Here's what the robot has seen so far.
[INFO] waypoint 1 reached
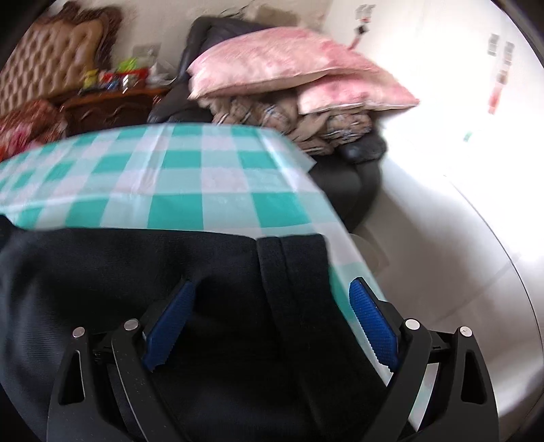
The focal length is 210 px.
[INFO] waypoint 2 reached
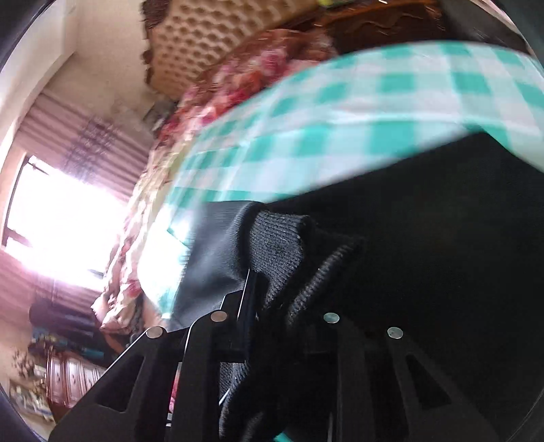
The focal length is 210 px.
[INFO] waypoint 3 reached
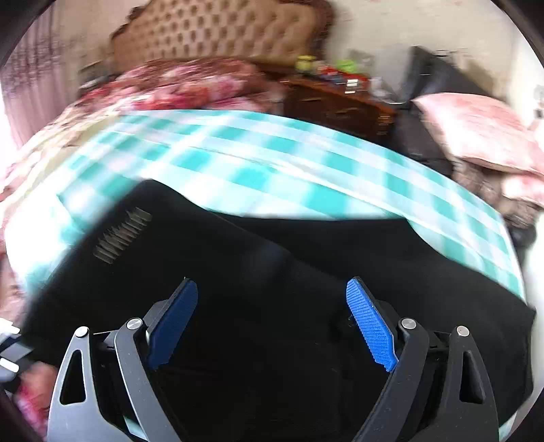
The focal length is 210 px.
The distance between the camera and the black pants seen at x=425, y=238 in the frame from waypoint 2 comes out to 5 inches.
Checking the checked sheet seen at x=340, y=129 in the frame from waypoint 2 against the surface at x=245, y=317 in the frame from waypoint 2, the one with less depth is the surface at x=245, y=317 in the frame from waypoint 2.
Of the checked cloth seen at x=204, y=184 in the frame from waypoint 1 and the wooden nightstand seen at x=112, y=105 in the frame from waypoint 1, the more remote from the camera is the wooden nightstand.
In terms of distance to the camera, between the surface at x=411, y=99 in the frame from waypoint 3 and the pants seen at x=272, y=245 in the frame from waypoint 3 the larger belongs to the surface at x=411, y=99 in the frame from waypoint 3.
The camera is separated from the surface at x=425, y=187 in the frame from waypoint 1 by 25 inches.
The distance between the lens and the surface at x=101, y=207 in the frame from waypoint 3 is 10 inches.
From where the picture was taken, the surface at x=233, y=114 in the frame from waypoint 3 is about 19 inches away.
